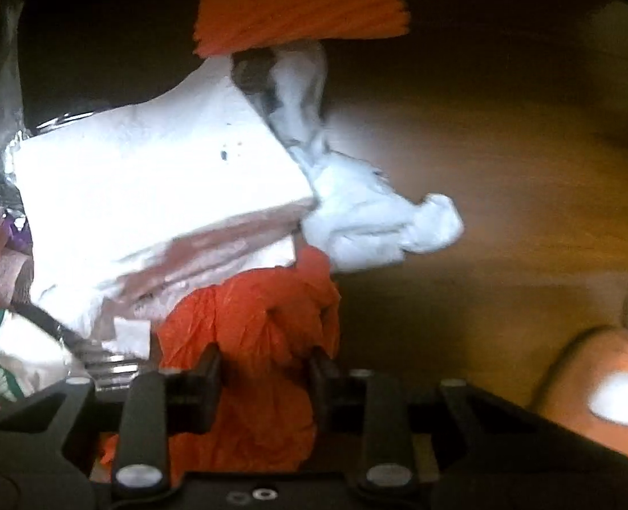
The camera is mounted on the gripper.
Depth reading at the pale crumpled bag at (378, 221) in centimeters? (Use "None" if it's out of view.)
20.1
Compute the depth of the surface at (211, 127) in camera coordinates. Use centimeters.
17.3
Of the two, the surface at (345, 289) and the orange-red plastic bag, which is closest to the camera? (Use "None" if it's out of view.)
orange-red plastic bag
